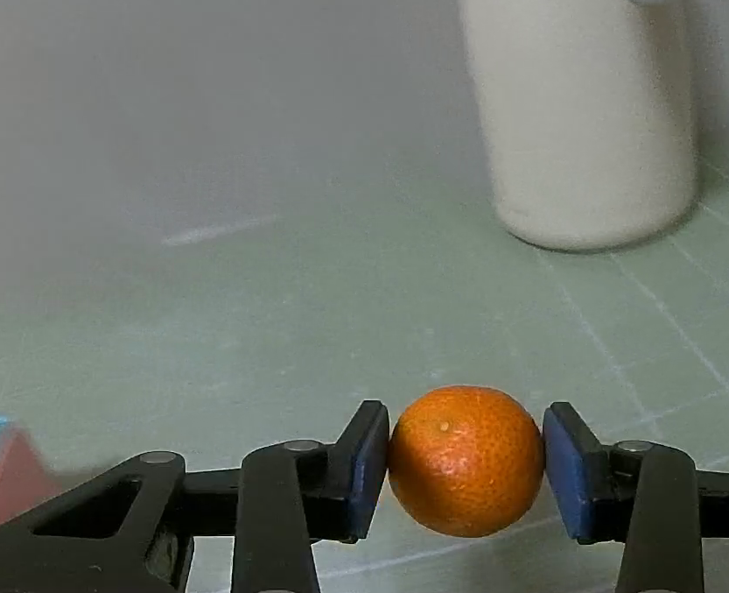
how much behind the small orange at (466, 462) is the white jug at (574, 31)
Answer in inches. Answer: 6.1
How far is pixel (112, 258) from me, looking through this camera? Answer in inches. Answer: 19.4
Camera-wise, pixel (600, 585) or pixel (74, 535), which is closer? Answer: pixel (74, 535)
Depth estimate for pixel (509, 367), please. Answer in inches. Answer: 11.5
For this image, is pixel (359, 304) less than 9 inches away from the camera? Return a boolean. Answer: false
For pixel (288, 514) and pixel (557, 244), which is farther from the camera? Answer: pixel (557, 244)
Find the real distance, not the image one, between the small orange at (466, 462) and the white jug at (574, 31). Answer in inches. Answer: 9.5
